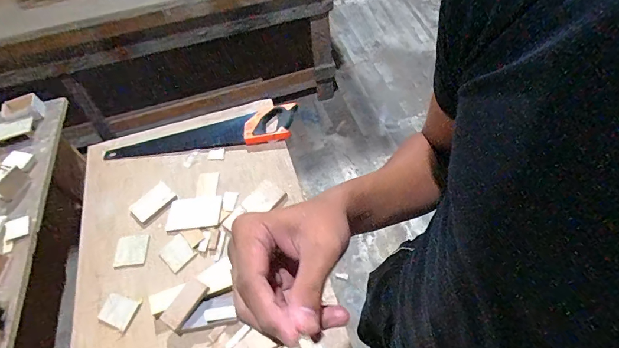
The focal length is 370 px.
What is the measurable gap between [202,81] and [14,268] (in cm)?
115.8

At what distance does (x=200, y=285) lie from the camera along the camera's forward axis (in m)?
0.723

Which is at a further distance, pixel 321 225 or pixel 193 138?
pixel 193 138

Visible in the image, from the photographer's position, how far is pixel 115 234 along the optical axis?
0.844 meters

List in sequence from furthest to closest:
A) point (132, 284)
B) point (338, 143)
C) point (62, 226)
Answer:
point (338, 143), point (62, 226), point (132, 284)

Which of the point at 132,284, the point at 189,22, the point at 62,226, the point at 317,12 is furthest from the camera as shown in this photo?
the point at 317,12

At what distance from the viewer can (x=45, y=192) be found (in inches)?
36.56

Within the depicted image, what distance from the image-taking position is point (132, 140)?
102.3 centimetres

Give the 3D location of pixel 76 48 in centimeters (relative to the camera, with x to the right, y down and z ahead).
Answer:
(-86.9, -46.8, 138.2)

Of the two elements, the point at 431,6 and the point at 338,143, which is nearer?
the point at 338,143

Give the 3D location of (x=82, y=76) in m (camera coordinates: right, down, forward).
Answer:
(-0.938, -0.405, 1.534)

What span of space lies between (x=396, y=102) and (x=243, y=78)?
3.085ft

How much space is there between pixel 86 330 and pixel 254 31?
1281mm

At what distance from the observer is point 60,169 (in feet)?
3.217

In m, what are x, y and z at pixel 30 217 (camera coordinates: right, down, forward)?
(-0.657, 0.104, 0.872)

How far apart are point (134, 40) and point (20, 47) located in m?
0.373

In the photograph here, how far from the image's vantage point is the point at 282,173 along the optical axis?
881 mm

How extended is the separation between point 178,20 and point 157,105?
48.2cm

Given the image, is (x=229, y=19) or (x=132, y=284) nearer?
(x=132, y=284)

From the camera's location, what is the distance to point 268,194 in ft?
2.821

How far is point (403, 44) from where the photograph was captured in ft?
7.867

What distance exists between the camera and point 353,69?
2324 mm

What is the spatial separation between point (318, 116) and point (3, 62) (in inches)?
56.04
